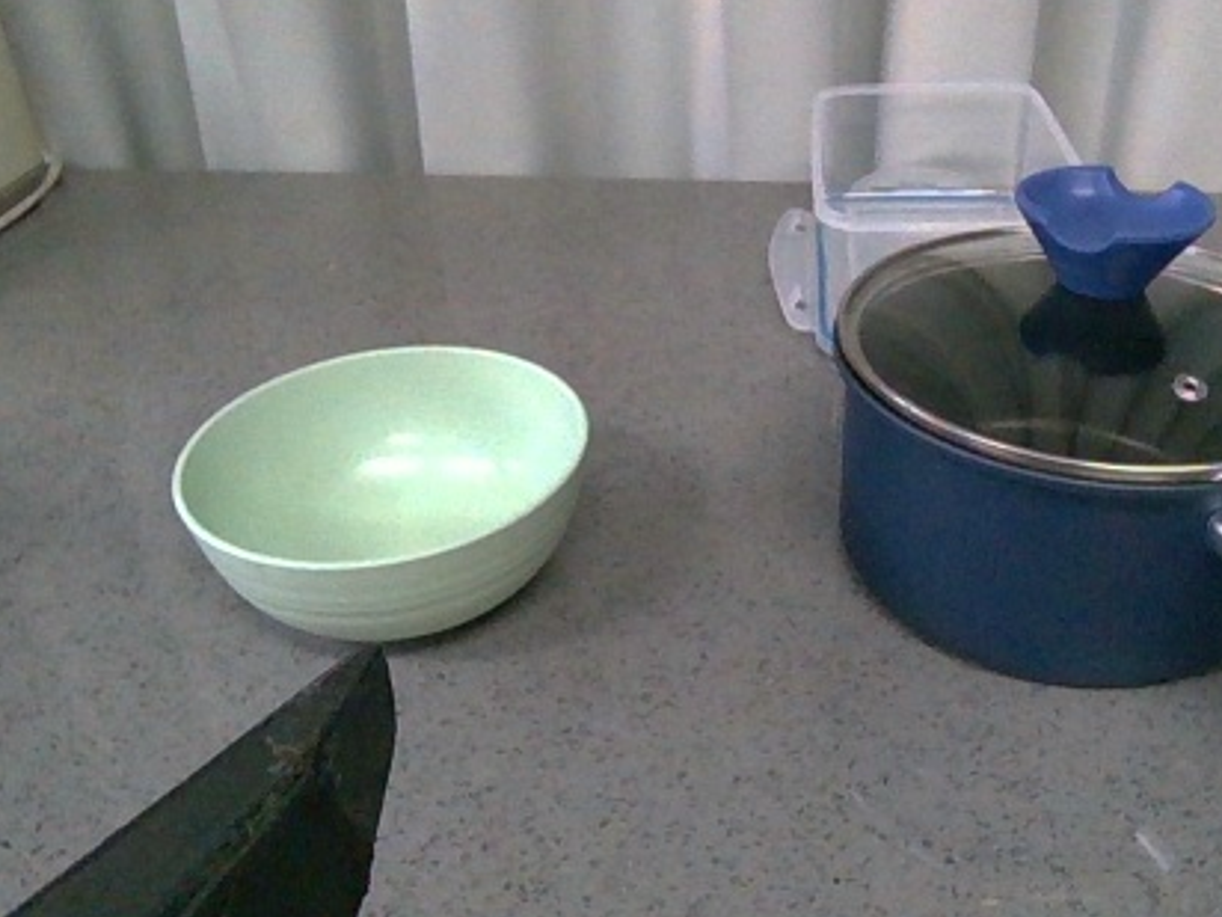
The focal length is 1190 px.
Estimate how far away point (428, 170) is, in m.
0.795
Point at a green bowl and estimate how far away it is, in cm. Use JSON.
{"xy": [378, 494], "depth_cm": 45.0}
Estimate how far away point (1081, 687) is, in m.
0.375
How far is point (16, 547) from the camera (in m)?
0.441
